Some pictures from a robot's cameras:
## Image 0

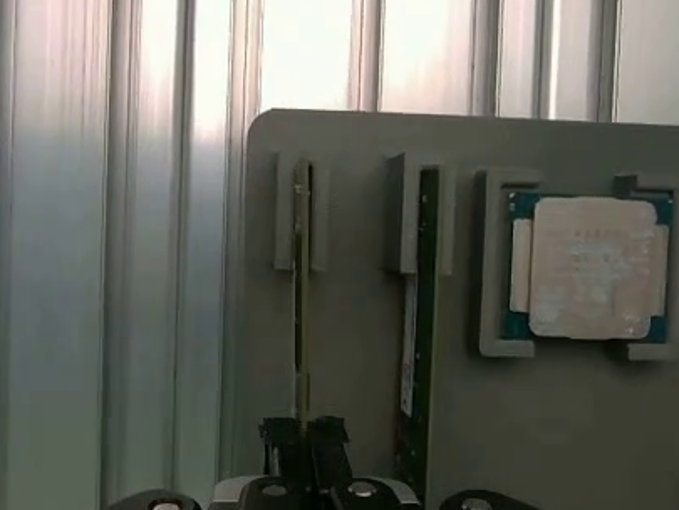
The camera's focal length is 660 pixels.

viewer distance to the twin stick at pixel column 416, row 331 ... 20.2 centimetres
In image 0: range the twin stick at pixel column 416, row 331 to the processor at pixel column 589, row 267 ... 5.7 centimetres
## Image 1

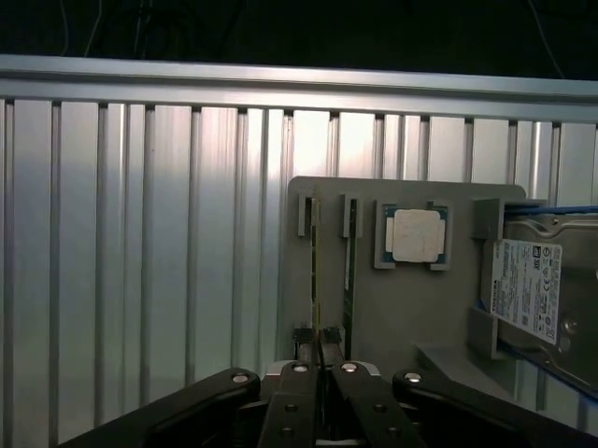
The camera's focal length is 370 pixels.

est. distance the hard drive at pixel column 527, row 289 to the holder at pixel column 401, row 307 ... 9.9 centimetres
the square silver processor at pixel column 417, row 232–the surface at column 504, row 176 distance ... 10.1 centimetres
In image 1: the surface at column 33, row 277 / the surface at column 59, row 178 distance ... 8.9 centimetres
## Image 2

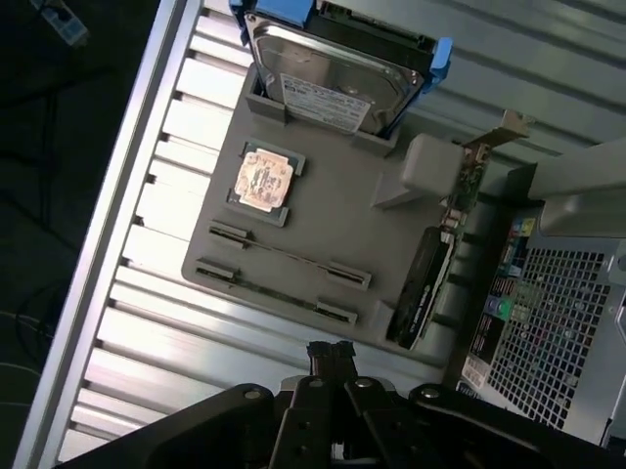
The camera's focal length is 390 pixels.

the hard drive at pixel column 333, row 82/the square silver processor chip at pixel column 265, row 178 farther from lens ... the square silver processor chip
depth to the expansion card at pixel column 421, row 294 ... 27.5 centimetres
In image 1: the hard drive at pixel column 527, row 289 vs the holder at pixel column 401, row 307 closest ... the hard drive
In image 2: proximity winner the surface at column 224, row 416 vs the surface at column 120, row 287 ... the surface at column 224, row 416
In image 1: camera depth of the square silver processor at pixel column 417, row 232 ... 30.2 centimetres
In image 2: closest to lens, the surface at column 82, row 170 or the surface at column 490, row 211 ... the surface at column 490, row 211
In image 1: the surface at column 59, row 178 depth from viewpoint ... 31.6 centimetres
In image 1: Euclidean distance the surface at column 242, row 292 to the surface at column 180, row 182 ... 10.9 centimetres
